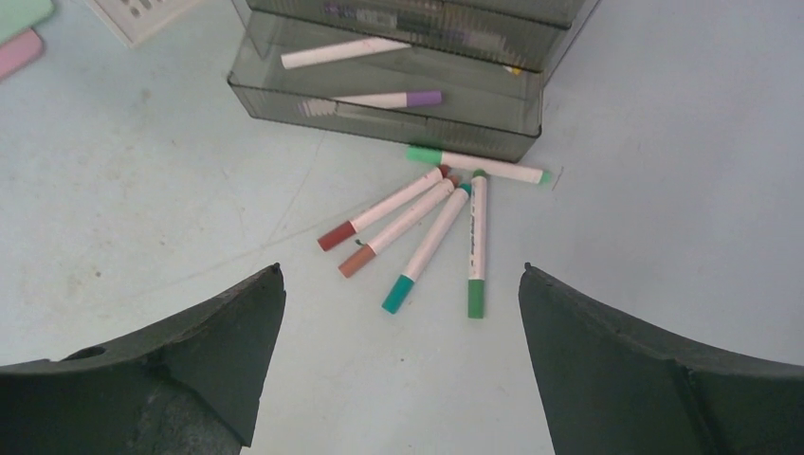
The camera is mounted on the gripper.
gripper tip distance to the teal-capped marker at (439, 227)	7 in
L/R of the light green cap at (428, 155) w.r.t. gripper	right
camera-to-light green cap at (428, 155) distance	14 in
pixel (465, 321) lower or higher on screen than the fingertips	lower
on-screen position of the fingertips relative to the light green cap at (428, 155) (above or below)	below
